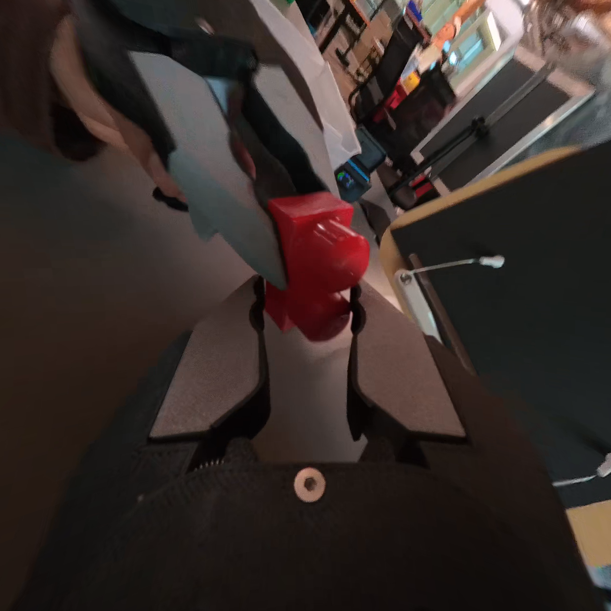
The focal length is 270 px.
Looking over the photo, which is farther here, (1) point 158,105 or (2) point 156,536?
(1) point 158,105

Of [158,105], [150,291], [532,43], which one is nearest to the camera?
[158,105]

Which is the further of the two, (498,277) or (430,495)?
(498,277)

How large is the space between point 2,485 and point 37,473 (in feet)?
0.035

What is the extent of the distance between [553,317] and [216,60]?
0.317m

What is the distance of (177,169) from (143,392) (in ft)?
0.261

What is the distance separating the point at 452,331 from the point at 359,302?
0.195 m

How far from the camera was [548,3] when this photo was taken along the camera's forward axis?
425.0cm

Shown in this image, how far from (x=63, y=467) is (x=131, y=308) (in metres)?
0.091

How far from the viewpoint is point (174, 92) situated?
0.102m

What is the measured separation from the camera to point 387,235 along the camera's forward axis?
0.300 meters

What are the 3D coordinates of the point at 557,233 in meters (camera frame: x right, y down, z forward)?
(0.243, -0.070, 0.251)

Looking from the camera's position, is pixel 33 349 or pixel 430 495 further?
pixel 33 349

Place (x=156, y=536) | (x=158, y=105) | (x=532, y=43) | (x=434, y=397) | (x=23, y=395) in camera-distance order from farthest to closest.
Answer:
(x=532, y=43), (x=23, y=395), (x=158, y=105), (x=434, y=397), (x=156, y=536)

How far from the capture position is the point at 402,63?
1.931 metres

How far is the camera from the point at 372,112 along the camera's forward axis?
7.200 ft

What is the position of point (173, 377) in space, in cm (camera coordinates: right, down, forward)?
(-3.7, 2.0, 7.7)

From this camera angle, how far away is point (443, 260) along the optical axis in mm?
275

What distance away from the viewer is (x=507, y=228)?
264mm

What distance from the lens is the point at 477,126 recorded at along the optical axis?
2.017 feet

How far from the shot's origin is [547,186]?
26.1 cm

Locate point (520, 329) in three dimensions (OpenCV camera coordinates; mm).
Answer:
(200, 21, 245)
